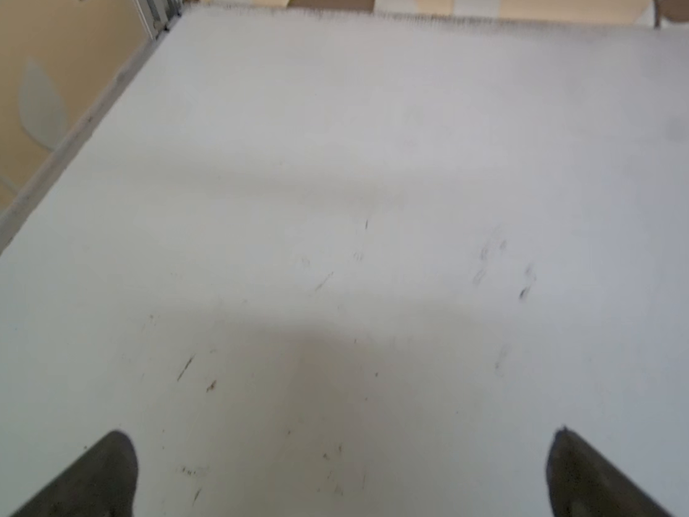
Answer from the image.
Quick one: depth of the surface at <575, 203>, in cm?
About 26.1 cm from the camera.
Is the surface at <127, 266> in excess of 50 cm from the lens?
no
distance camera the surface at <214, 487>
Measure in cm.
It's about 19.1 cm away.
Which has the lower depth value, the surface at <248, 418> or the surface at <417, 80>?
The surface at <248, 418> is closest.
